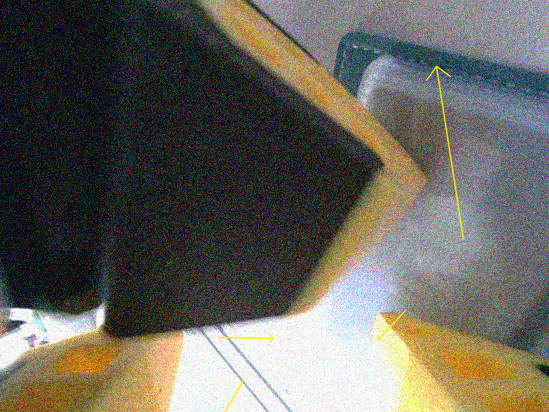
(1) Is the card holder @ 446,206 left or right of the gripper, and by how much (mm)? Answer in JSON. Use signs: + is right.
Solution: {"right_mm": 39}
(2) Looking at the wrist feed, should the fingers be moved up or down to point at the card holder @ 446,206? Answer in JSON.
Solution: {"estimate": "up"}
